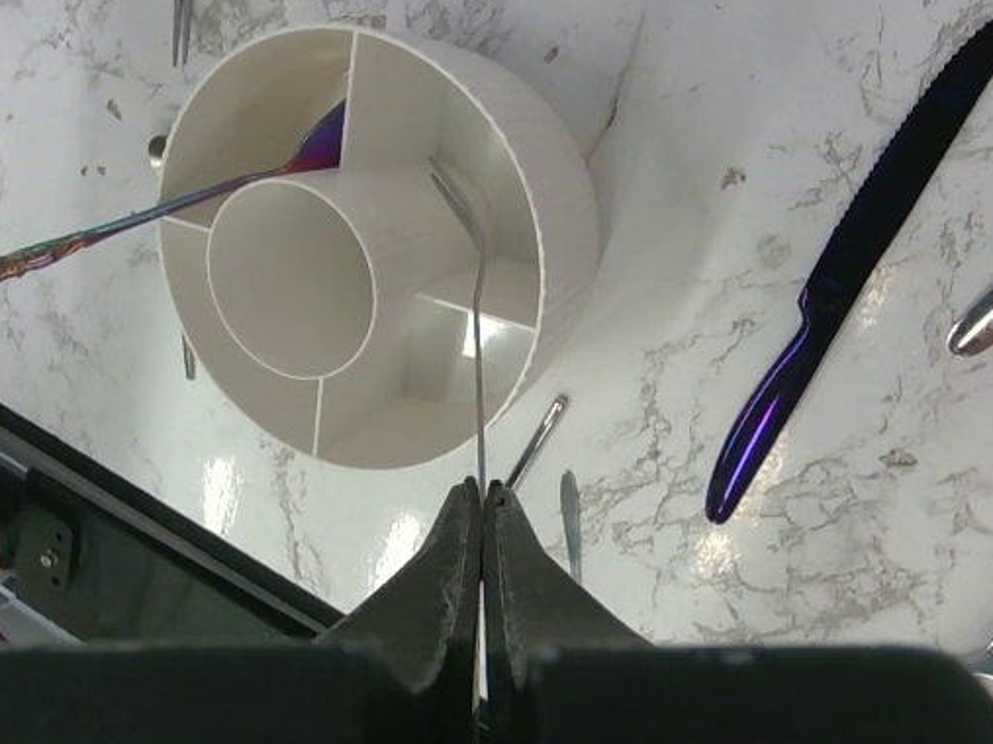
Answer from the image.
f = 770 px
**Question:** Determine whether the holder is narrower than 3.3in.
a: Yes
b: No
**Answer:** b

